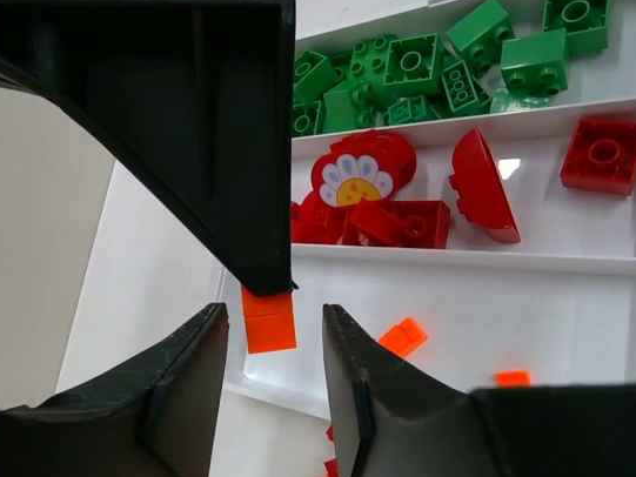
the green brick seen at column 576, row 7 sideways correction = right by 16.7 cm
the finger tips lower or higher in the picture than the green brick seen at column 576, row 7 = lower
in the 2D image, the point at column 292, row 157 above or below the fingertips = above
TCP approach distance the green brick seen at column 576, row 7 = 18.9 cm
